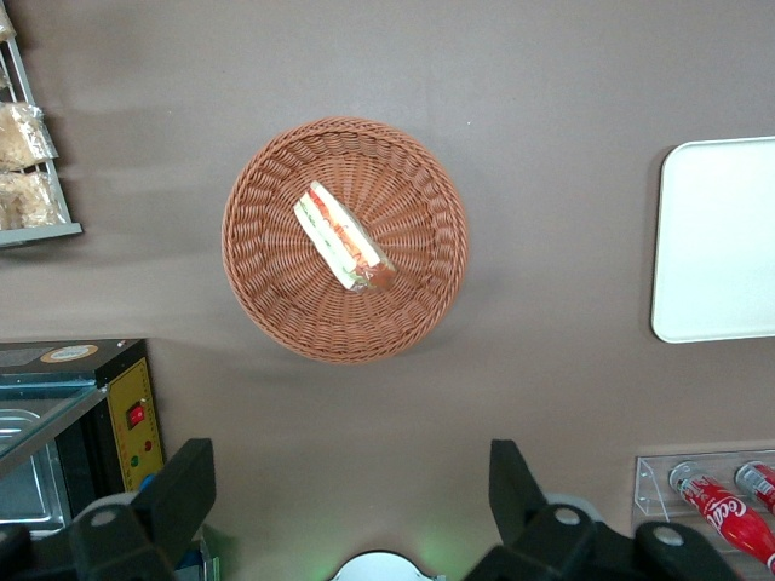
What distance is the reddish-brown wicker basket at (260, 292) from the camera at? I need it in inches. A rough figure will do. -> Looks like 23 in.
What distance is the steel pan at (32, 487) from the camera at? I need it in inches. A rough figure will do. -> Looks like 22 in.
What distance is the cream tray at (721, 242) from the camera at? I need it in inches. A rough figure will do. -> Looks like 24 in.
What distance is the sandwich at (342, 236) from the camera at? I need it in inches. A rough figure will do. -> Looks like 20 in.
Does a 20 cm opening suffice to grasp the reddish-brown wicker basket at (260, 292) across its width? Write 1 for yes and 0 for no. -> 0
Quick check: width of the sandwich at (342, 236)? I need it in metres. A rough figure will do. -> About 0.05 m, judging by the image.
